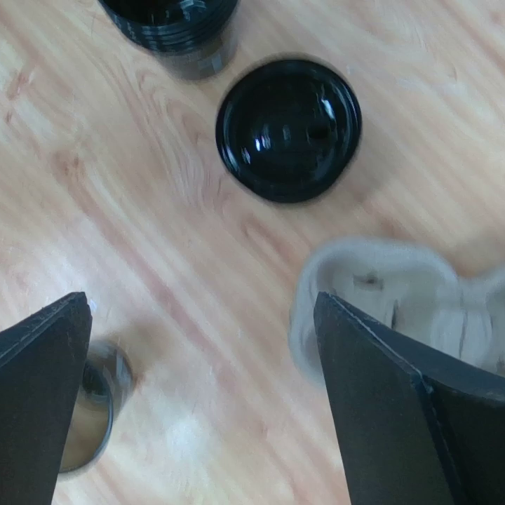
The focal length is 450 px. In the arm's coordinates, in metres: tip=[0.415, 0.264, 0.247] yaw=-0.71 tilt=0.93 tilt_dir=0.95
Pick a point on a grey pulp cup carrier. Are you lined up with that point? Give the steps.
Grey pulp cup carrier: pixel (487, 316)
Spot straight below the gripper: (237, 283)
Gap right in the picture ~ 0.163 m
Gap up in the picture ~ -0.019 m
Picture right, in the arm's axes = (cos(yaw), sin(yaw)) = (cos(-0.71), sin(-0.71)) = (0.758, -0.652)
Picture up, in the arm's axes = (-sin(yaw), cos(yaw)) = (0.652, 0.758)
Move = gap right * picture right + gap up * picture up = 0.163 * (0.758, -0.652) + (-0.019) * (0.652, 0.758) = (0.111, -0.121) m
New position = tip + move = (0.415, 0.264) + (0.111, -0.121) = (0.526, 0.143) m
Length of the move = sqrt(0.111**2 + (-0.121)**2) = 0.164 m
Lined up (within 0.02 m)? 0.164 >= 0.02, so no
